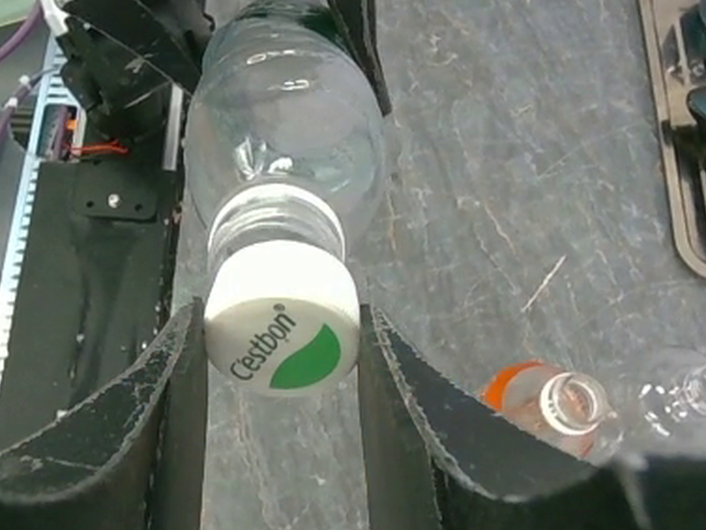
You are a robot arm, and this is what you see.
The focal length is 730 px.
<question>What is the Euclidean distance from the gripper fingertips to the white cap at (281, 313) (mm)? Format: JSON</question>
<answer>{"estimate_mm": 18}</answer>
